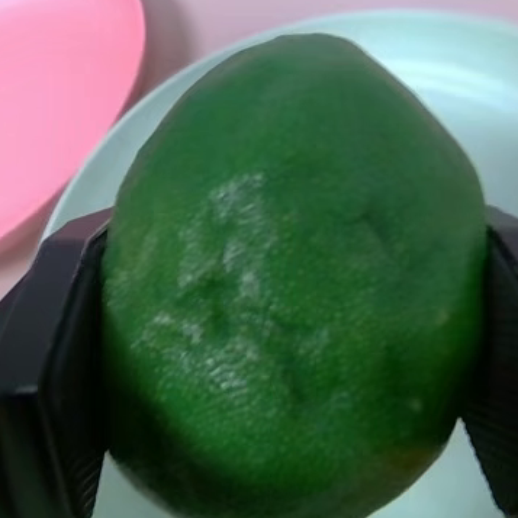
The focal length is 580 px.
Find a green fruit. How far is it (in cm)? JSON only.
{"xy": [296, 254], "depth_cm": 6.3}
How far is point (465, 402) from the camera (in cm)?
7.4
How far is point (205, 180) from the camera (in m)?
0.067
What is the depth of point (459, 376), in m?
0.070
